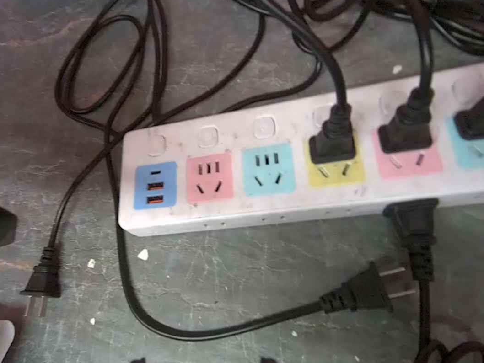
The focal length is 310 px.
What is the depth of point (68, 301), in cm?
25.8
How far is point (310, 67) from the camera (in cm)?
25.9
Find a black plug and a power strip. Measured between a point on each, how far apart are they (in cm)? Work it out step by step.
Black plug: pixel (332, 144), depth: about 18.6 cm
Power strip: pixel (225, 171), depth: about 21.9 cm
Offset across the image: about 6.3 cm
Depth offset = 21.9 - 18.6 = 3.3 cm
Total distance = sqrt(offset across the image^2 + depth offset^2) = sqrt(6.3^2 + 3.3^2) = 7.1 cm
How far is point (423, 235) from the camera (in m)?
0.182
